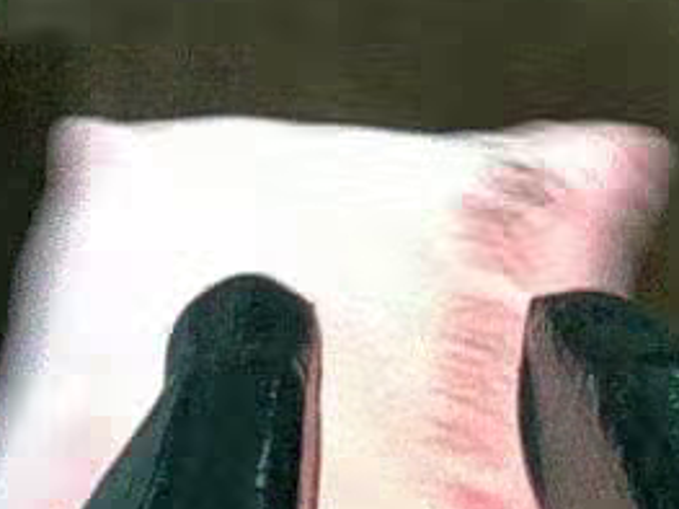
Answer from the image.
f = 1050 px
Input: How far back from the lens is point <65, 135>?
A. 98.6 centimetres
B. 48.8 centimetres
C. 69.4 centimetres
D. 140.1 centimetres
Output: B.
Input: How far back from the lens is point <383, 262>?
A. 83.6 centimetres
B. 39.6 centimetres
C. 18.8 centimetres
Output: B.
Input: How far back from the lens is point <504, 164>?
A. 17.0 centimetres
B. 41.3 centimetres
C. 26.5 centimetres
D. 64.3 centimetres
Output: B.
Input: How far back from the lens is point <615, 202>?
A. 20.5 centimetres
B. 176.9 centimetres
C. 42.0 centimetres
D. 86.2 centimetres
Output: C.
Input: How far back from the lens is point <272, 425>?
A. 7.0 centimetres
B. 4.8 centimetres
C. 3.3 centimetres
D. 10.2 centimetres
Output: A.
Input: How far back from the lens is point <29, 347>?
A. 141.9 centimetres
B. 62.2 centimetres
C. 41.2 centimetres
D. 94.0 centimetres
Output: C.
